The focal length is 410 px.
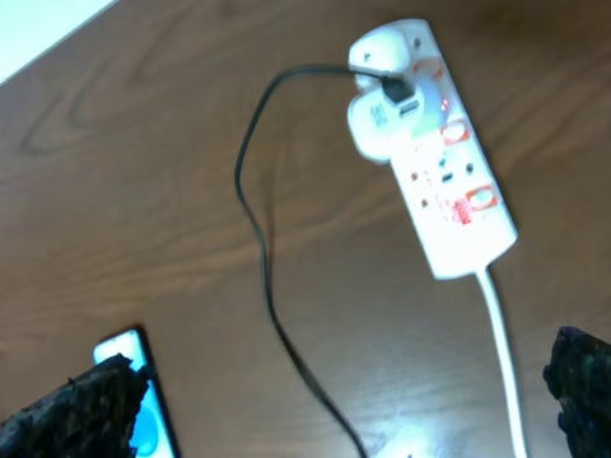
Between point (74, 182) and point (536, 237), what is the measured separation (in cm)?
49.9

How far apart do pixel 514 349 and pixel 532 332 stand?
0.02 m

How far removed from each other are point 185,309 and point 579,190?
371 mm

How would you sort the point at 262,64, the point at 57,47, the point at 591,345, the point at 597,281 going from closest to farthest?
the point at 591,345, the point at 597,281, the point at 262,64, the point at 57,47

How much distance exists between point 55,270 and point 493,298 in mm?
492

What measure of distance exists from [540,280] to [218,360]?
0.983 feet

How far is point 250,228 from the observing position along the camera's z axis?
40.3 cm

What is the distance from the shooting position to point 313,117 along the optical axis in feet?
1.25

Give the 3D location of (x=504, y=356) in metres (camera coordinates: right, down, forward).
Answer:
(0.150, 0.097, 0.303)

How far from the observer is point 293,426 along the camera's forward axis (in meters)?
0.38

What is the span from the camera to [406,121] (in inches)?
11.33

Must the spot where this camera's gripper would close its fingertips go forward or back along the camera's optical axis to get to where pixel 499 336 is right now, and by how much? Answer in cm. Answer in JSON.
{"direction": "forward", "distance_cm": 20.9}

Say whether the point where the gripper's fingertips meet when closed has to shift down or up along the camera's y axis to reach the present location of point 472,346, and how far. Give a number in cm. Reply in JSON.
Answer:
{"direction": "down", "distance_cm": 5.8}

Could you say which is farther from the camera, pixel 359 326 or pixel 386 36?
pixel 359 326

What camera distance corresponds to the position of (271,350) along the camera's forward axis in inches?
15.33

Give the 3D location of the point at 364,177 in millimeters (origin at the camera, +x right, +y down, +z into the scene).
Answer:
(52, -45, 358)

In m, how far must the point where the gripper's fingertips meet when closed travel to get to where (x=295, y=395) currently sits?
0.31

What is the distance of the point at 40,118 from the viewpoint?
1.760ft

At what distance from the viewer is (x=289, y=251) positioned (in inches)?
15.17

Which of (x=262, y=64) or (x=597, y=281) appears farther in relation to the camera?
(x=262, y=64)

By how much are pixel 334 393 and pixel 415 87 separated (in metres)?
0.26

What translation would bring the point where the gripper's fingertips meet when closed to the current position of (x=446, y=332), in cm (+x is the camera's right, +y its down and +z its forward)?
(10.8, 4.9, 23.0)

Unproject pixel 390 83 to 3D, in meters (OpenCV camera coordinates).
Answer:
(0.061, -0.104, 0.291)

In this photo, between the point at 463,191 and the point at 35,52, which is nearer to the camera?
the point at 463,191

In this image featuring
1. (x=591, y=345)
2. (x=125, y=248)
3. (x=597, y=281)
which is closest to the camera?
(x=591, y=345)

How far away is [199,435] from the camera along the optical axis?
0.42 m

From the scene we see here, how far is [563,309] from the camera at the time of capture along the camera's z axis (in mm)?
291
